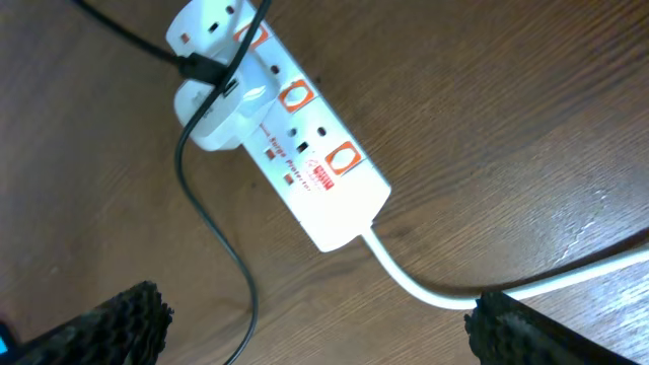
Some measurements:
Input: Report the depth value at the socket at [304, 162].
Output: 22.9 centimeters
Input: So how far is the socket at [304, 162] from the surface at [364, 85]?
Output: 7.2 centimeters
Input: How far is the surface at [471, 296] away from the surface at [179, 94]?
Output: 24.4 centimeters
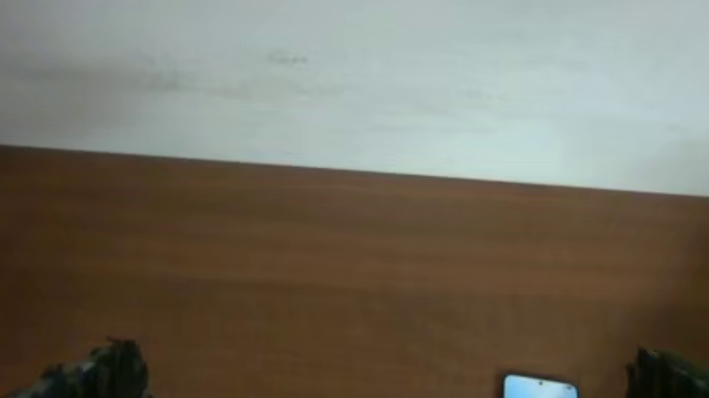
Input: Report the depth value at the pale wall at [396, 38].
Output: 47.7 centimeters
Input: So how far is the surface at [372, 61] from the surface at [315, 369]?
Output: 30.3 centimeters
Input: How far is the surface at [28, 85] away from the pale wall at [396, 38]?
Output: 38.3 centimeters
